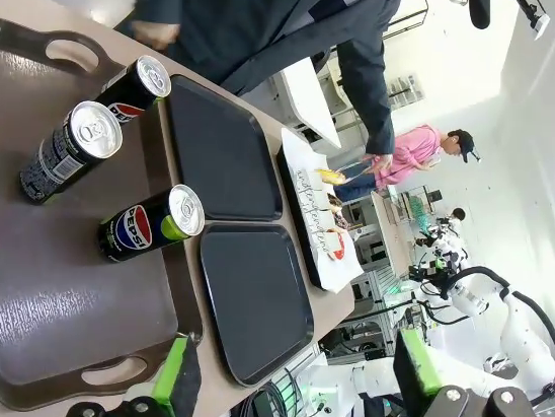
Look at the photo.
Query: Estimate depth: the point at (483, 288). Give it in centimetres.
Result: Approx. 97.7 cm
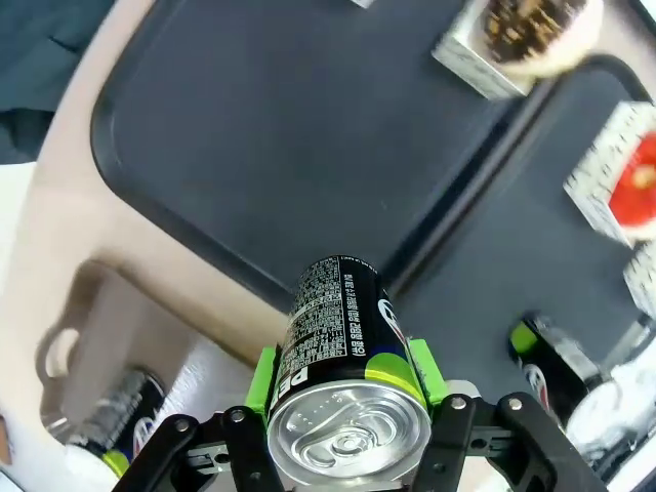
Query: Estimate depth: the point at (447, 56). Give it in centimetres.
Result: Approx. 21.3 cm
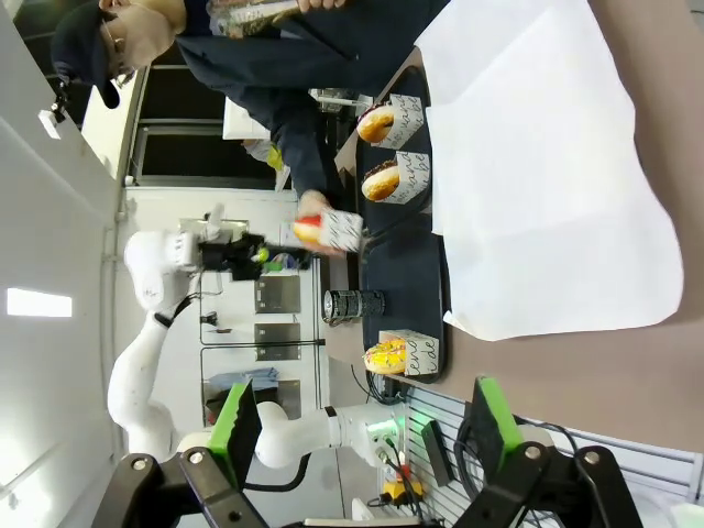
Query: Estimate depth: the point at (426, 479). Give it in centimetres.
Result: Approx. 88.3 cm
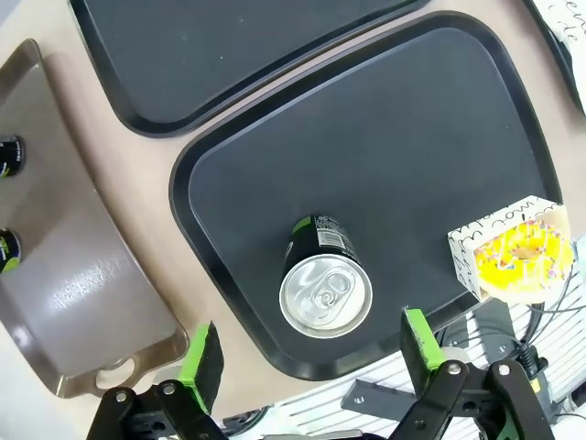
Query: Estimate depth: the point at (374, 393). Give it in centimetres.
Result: Approx. 49.5 cm
